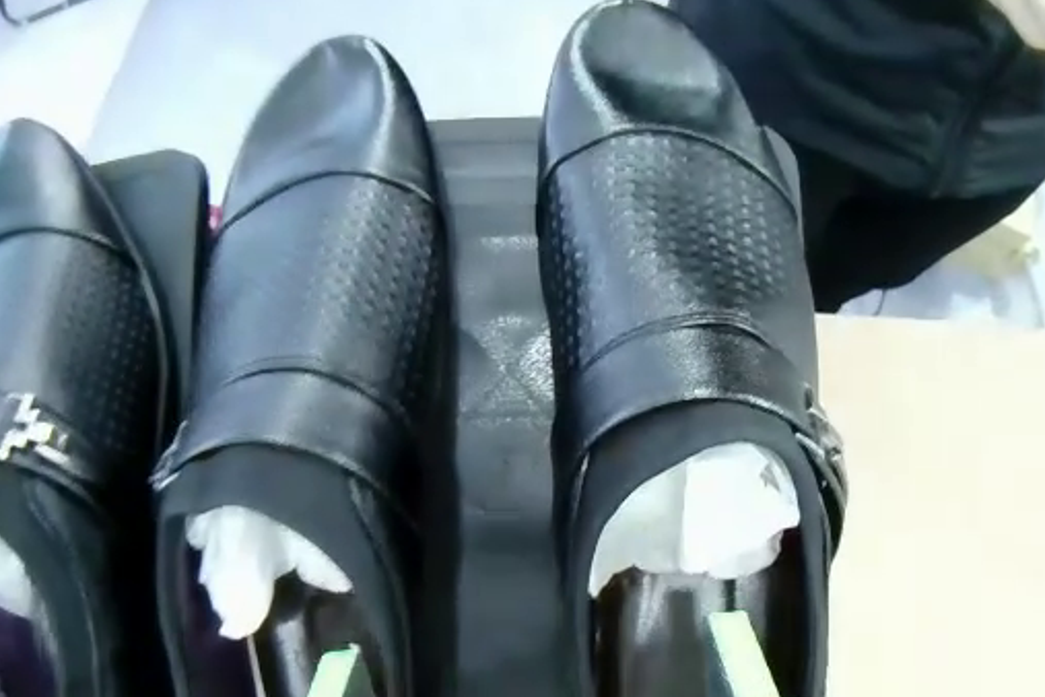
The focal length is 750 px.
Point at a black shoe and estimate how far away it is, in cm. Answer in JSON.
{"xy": [301, 429], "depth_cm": 17.1}
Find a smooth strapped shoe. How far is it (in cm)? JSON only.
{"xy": [36, 446], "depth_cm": 18.7}
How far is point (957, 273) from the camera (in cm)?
120.4
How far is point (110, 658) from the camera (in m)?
0.196
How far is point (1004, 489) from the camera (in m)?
0.327
